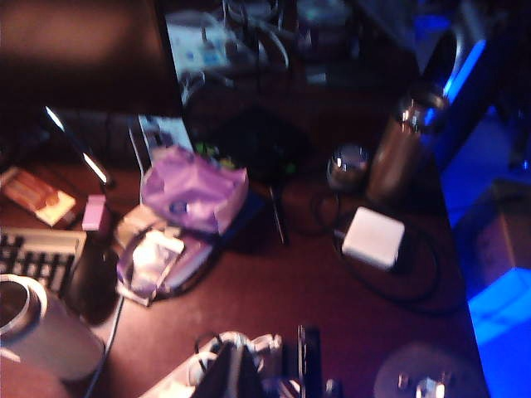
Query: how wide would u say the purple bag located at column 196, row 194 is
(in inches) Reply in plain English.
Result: About 4.1 in across.
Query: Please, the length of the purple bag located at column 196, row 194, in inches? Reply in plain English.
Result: around 5.8 in
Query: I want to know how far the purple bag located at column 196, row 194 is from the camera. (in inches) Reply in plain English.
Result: Estimated at 21.5 in.
